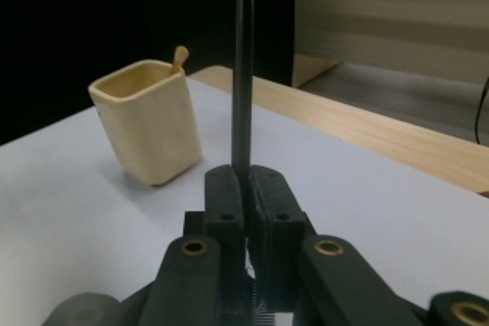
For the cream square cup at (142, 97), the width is 3.9 in.
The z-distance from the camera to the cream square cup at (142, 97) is 12.2 in.
